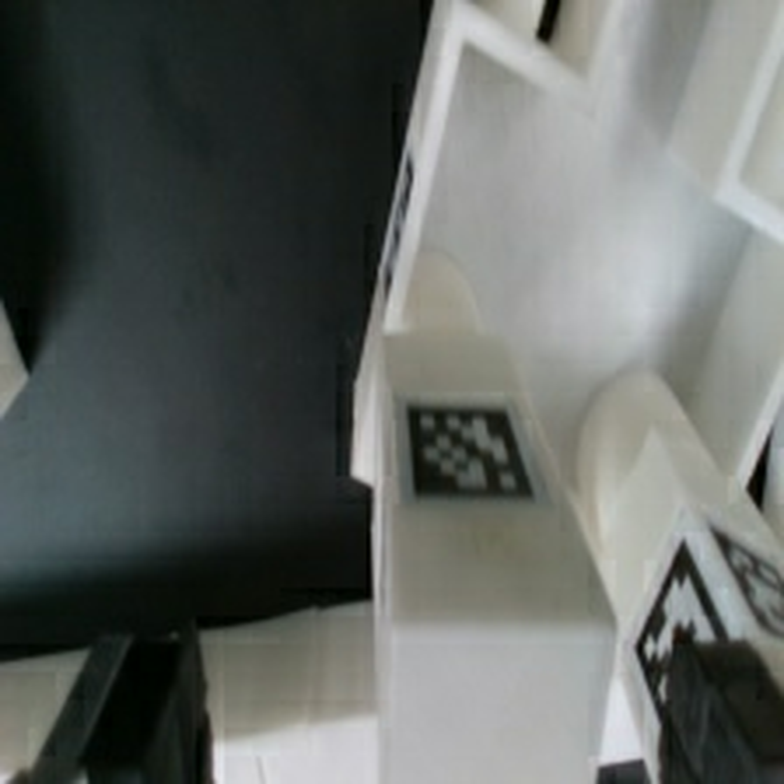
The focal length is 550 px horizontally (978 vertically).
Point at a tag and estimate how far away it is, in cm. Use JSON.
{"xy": [463, 449], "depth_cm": 9.7}
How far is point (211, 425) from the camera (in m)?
0.171
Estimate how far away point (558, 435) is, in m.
0.171
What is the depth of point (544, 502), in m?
0.089
